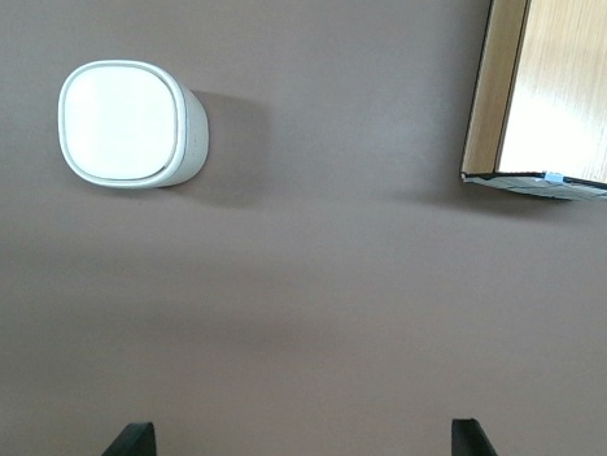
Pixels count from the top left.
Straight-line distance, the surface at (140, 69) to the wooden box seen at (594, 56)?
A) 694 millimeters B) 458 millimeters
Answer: B) 458 millimeters
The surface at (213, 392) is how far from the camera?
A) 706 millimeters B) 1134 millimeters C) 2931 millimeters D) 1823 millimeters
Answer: A) 706 millimeters
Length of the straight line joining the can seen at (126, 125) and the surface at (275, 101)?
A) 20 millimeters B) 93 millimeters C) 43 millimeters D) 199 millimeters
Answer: D) 199 millimeters
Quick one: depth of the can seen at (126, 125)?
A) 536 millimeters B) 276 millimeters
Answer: A) 536 millimeters
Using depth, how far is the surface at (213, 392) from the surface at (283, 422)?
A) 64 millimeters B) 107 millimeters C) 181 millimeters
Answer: B) 107 millimeters
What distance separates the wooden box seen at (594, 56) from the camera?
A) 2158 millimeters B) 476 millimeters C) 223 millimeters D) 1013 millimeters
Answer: B) 476 millimeters
